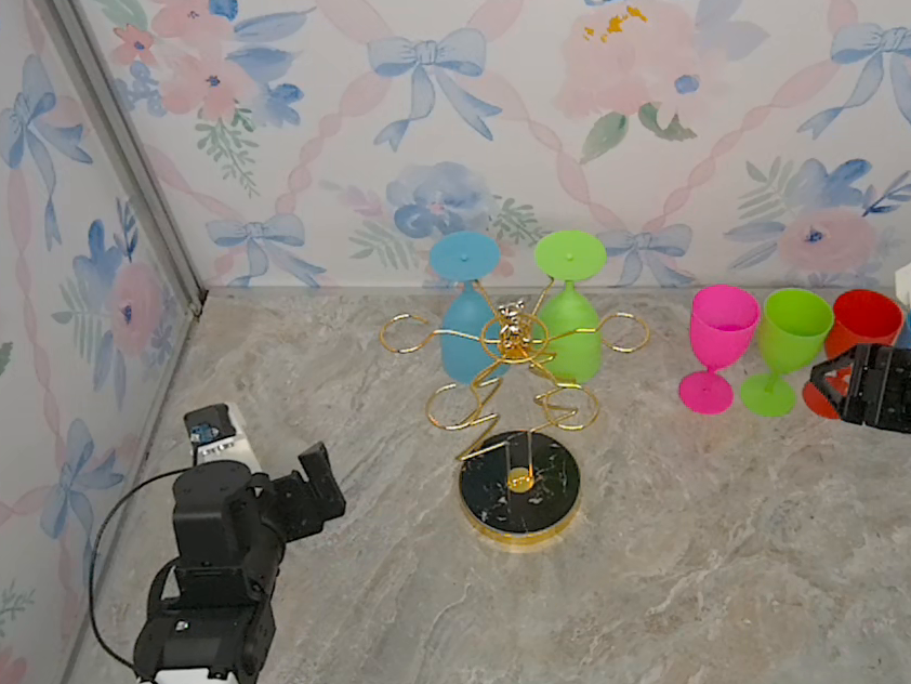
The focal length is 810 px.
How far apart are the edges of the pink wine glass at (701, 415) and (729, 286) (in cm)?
19.5
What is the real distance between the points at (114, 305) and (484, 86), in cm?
56.2
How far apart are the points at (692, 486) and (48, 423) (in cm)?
75.9
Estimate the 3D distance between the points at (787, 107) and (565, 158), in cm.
29.2
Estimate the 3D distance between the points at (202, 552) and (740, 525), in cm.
63.7
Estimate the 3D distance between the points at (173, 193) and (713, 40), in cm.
75.1
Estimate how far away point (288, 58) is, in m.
0.98
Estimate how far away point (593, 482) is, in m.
1.03
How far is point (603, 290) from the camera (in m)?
1.25
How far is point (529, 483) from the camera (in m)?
1.00
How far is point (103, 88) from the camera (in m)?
0.97
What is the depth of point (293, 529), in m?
0.73
